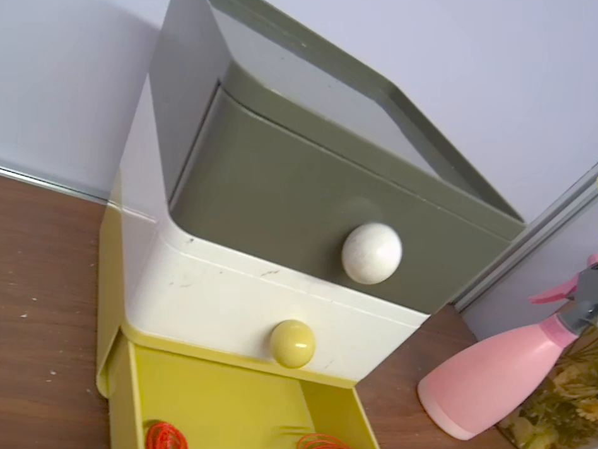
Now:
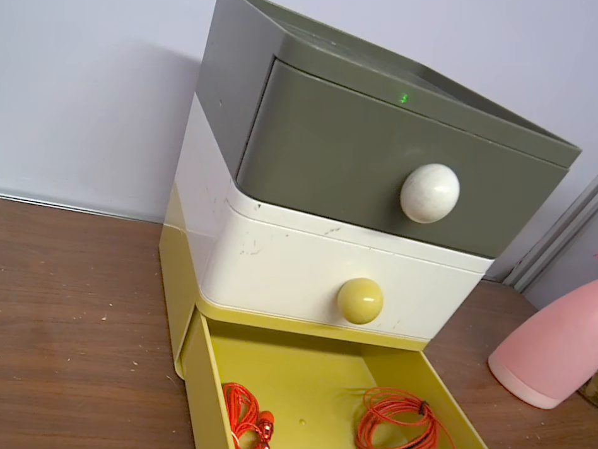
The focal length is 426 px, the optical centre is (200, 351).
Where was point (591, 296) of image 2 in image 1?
[517, 341]
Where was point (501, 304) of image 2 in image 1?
[440, 324]
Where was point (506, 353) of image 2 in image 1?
[435, 383]
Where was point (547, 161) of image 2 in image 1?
[493, 233]
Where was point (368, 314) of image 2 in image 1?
[299, 359]
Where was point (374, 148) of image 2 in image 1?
[320, 198]
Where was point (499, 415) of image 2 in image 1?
[418, 445]
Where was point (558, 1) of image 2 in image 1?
[537, 34]
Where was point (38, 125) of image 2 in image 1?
out of view
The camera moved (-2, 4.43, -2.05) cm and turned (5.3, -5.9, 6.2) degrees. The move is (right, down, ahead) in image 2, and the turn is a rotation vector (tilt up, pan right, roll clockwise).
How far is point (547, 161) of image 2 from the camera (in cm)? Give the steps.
In image 1: (493, 233)
Lens distortion: small, but non-square pixels can throw off triangulation
Depth by eye ≈ 25.2 cm
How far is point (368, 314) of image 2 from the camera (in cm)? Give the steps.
In image 1: (299, 359)
Lens distortion: small
With the camera's turn undone = (299, 359) rotated by (-5.3, 5.9, -6.2) degrees = (350, 386)
Parallax in y = 386 - 314 = 72 px
Pixels from centre = 386 - 351 = 35 px
Depth = (focal length * move down - pixels from centre * move ahead) / parallax = (426 * 4.43 - 35 * (-2.05)) / 72 = (1887.18 - (-71.75)) / 72 = 1958.93 / 72 = 27.2 cm
